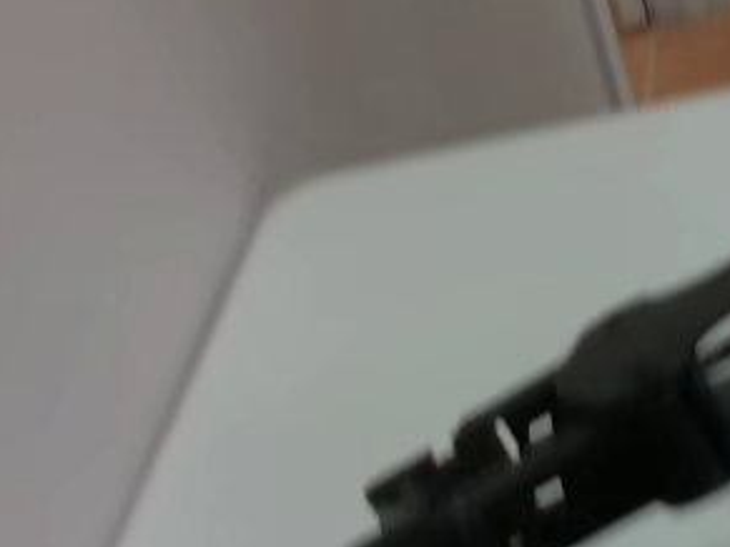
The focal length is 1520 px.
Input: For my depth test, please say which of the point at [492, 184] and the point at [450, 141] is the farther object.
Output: The point at [450, 141]
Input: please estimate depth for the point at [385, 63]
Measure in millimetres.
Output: Approx. 875 millimetres
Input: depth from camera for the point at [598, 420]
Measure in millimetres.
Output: Approx. 300 millimetres
